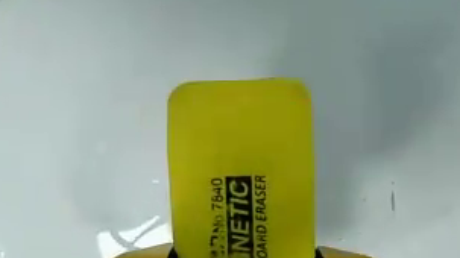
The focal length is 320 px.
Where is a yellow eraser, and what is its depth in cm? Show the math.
Pixel: (240, 135)
Endpoints: (172, 228), (314, 223)
Span in the image = sqrt((314 - 172)^2 + (228 - 223)^2) = 142 px
Real span: about 4.3 cm
Distance from the camera = focal length * real span / span in the image = 320 * 4.3 / 142 = 9.7 cm
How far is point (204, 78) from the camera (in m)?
0.21
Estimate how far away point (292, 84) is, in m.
0.10
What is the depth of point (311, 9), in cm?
20.8
